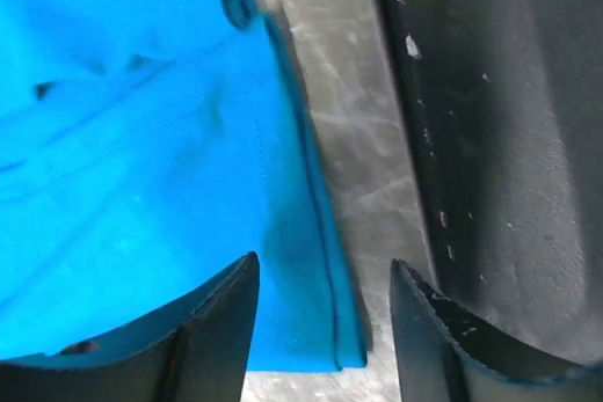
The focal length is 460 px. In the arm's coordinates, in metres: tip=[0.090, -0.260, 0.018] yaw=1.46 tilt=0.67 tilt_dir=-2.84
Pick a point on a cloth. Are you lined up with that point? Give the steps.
Cloth: at (161, 160)
Where the gripper would land if it went straight down: (330, 261)
Offset right in the picture ≈ -0.062 m
Offset up in the picture ≈ 0.031 m
Picture right, in the arm's axes = (cos(yaw), sin(yaw)) = (cos(1.46), sin(1.46)) = (0.111, 0.994)
Picture up, in the arm's axes = (-sin(yaw), cos(yaw)) = (-0.994, 0.111)
Move = offset right × picture right + offset up × picture up = -0.062 × (0.111, 0.994) + 0.031 × (-0.994, 0.111) = (-0.038, -0.058) m
Target = tip + move = (0.090, -0.260) + (-0.038, -0.058) = (0.052, -0.318) m
Distance to move = √((-0.038)² + (-0.058)²) = 0.069 m
Lined up (within 0.02 m)? 0.069 ≥ 0.02, so no
